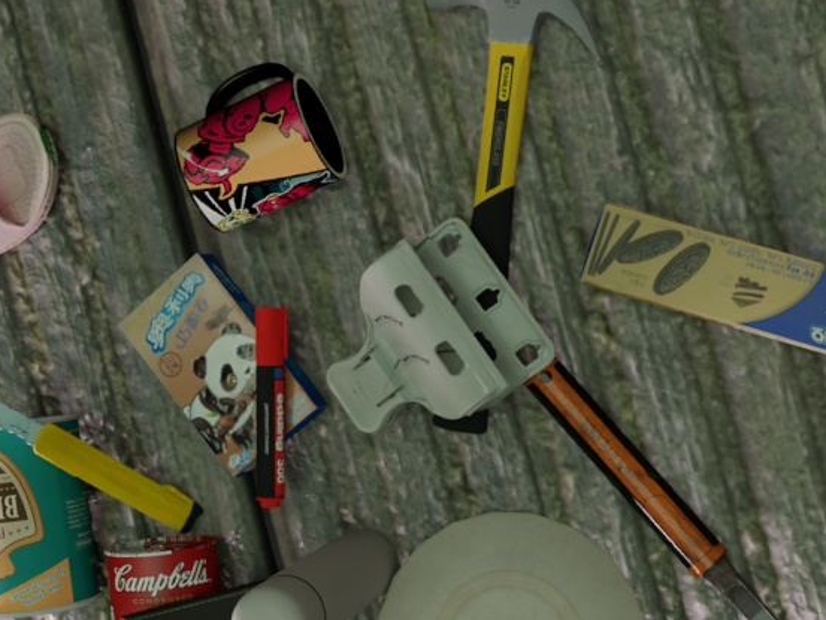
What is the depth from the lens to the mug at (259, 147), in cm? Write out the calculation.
Edges: (181, 177), (327, 112)
Physical size parallel to the image plane ≈ 11.7 cm
Size in pixels = √((327 − 181)² + (177 − 112)²) = 160 px
Focal length ≈ 1370 px
Depth = focal length × physical size ÷ size in pixels = 1370 × 11.7 ÷ 160 = 100.2 cm
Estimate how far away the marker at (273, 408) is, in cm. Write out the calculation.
Edges: (271, 307), (270, 508)
Physical size parallel to the image plane ≈ 14.6 cm
Size in pixels = √((271 − 270)² + (508 − 307)²) = 201 px
Depth = focal length × physical size ÷ size in pixels = 1370 × 14.6 ÷ 201 = 99.5 cm
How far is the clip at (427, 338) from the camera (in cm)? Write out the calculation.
Edges: (336, 398), (507, 282)
Physical size parallel to the image plane ≈ 14.2 cm
Size in pixels = √((507 − 336)² + (398 − 282)²) = 207 px
Depth = focal length × physical size ÷ size in pixels = 1370 × 14.2 ÷ 207 = 94.0 cm
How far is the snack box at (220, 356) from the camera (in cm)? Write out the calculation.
Edges: (168, 277), (291, 436)
Physical size parallel to the image plane ≈ 15.2 cm
Size in pixels = √((291 − 168)² + (436 − 277)²) = 201 px
Depth = focal length × physical size ÷ size in pixels = 1370 × 15.2 ÷ 201 = 103.6 cm
